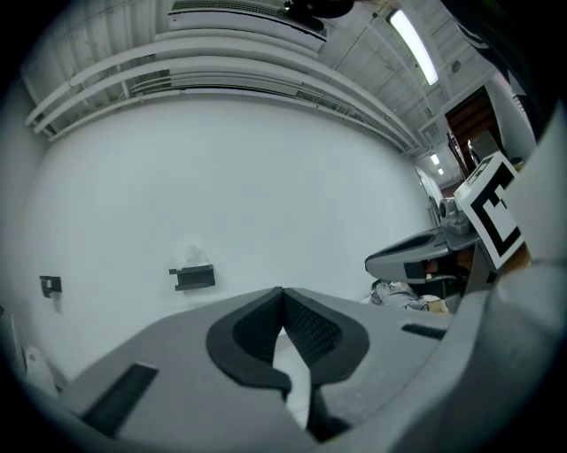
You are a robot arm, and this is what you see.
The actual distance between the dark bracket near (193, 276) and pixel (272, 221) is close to 18.9 inches.
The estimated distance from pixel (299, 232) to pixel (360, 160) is 49.1 inches.
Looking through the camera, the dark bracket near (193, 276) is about 20.1 inches away.
